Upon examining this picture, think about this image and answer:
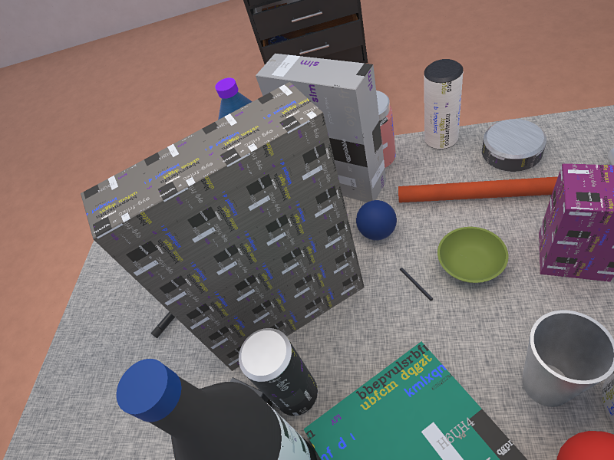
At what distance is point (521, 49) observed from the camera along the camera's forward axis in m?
2.135

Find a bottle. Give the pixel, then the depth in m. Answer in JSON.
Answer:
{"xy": [209, 417], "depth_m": 0.277}

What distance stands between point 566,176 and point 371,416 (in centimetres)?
32.7

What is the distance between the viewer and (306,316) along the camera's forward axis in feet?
1.821

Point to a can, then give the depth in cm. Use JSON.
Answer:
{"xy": [442, 103], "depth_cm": 62.5}

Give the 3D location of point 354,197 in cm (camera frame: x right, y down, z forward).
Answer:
(7.4, -5.1, 67.4)

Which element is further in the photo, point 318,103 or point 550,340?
point 318,103

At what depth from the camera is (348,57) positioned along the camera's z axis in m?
2.305

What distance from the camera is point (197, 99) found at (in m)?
2.510

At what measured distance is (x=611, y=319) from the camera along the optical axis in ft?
1.606

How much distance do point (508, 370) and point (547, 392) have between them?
0.223ft

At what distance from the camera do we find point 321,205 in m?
0.427

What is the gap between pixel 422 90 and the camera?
2.113 m

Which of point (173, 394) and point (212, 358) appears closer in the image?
point (173, 394)

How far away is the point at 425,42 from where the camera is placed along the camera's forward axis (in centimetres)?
234.7

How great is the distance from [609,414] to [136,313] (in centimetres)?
59.4

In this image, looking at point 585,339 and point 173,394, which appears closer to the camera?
point 173,394

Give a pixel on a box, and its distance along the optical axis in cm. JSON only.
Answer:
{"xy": [236, 224], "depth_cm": 38.6}

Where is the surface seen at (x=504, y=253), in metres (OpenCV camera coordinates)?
(0.248, 0.029, 0.543)

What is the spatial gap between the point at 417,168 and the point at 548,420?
38.9 cm
